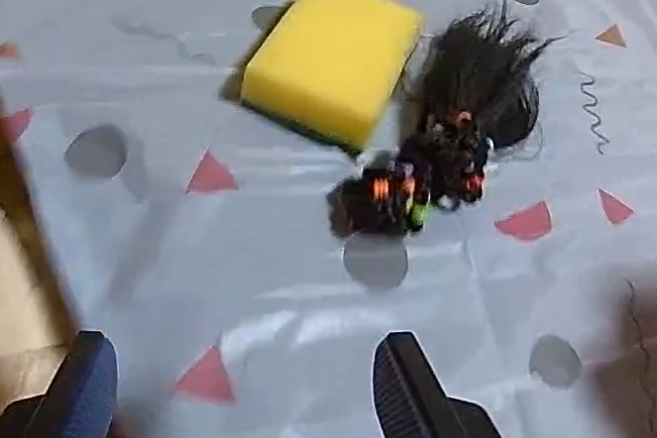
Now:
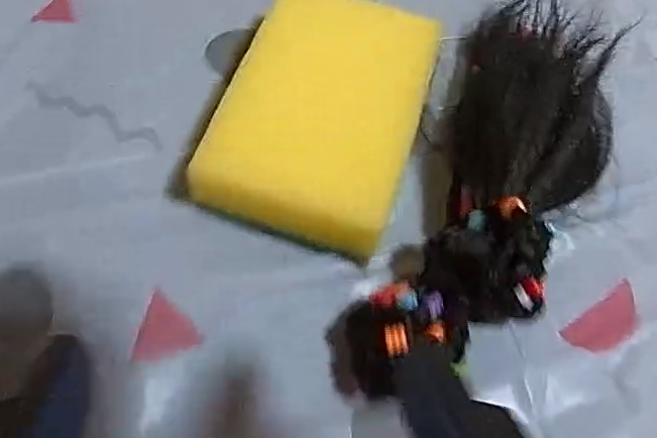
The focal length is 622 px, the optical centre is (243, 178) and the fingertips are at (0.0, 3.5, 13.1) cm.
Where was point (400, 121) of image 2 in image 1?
[391, 66]
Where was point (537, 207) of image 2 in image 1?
[480, 129]
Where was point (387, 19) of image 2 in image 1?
[388, 6]
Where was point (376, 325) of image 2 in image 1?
[367, 182]
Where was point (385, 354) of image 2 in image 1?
[372, 201]
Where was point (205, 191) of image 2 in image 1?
[252, 88]
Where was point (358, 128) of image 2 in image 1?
[361, 63]
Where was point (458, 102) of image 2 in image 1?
[428, 72]
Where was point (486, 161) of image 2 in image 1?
[446, 101]
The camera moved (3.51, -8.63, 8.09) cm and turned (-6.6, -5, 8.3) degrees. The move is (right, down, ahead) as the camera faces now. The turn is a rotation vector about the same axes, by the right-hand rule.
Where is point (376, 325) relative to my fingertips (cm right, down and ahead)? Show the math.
Same point in image 1: (367, 182)
Lens distortion: small
Without the rotation = (367, 182) rotated by (6.6, 5, -8.3) degrees = (420, 87)
Shift in y = 87 − 325 = -238 px
Pixels from centre = 87 − 178 = -91 px
Depth = (focal length × move down − pixels from centre × move ahead) / shift = (622 × (-8.63) − (-91) × 8.09) / (-238) = (-5367.86 − (-736.19)) / (-238) = -4631.67 / (-238) = 19.5 cm
Right of the camera ≈ 4.3 cm
Down from the camera ≈ 4.8 cm
From the fingertips = (right, down, depth) − fingertips = (4.3, 4.8, 19.5) − (0.0, 3.5, 13.1) = (4.3, 1.3, 6.4) cm
Would the fingertips close on that exact spot? no
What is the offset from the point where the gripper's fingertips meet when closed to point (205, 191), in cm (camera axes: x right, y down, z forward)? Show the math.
Same point in image 1: (252, 88)
Lens distortion: small
Without the rotation = (252, 88) rotated by (6.6, 5, -8.3) degrees = (288, 9)
Shift in y = 9 − 191 = -182 px
Pixels from centre = 9 − 178 = -169 px
Depth = (focal length × move down − pixels from centre × move ahead) / shift = (622 × (-8.63) − (-169) × 8.09) / (-182) = (-5367.86 − (-1367.21)) / (-182) = -4000.65 / (-182) = 22.0 cm
Right of the camera = (x − centre x) × depth / focal length = (205 − 243) × 22.0 / 622 = -1.3 cm
Down from the camera = (y − centre y) × depth / focal length = (191 − 178) × 22.0 / 622 = 0.5 cm
From the fingertips = (right, down, depth) − fingertips = (-1.3, 0.5, 22.0) − (0.0, 3.5, 13.1) = (-1.3, -3.0, 8.9) cm
Would the fingertips close on that exact spot? no
